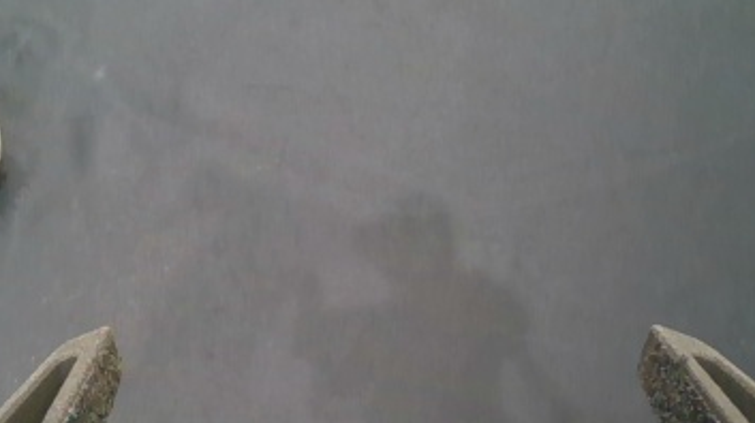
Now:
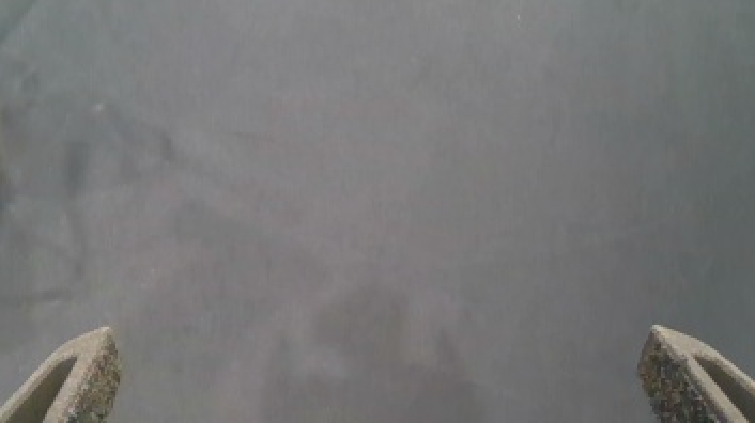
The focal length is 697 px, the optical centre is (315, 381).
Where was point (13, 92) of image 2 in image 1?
[8, 69]
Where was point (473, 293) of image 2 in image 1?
[524, 240]
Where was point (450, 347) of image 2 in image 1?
[501, 302]
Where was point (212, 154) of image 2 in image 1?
[226, 113]
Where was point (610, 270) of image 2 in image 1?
[678, 197]
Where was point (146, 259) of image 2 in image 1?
[166, 238]
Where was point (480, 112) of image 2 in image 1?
[519, 28]
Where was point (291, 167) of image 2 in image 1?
[313, 118]
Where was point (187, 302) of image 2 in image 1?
[213, 280]
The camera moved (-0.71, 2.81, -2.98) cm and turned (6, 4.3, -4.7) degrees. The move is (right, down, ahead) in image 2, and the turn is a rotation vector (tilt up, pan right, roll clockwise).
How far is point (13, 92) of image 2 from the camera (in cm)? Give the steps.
Same point in image 1: (8, 69)
Lens distortion: small
With the camera's turn undone = (8, 69) rotated by (-6, -4.3, 4.7) degrees = (-18, 118)
Shift in x = -18 − 13 = -31 px
Pixels from centre = -18 − 315 = -333 px
Depth = (focal length × move right − pixels from centre × move ahead) / shift = (697 × (-0.71) − (-333) × (-2.98)) / (-31) = (-494.87 − 992.34) / (-31) = -1487.21 / (-31) = 48.0 cm
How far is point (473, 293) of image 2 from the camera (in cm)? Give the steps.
Same point in image 1: (524, 240)
Lens distortion: small
With the camera's turn undone = (524, 240) rotated by (-6, -4.3, 4.7) degrees = (473, 331)
Shift in y = 331 − 293 = 38 px
Pixels from centre = 331 − 381 = -50 px
Depth = (focal length × move down − pixels from centre × move ahead) / shift = (697 × 2.81 − (-50) × (-2.98)) / 38 = (1958.57 − 149) / 38 = 1809.57 / 38 = 47.6 cm
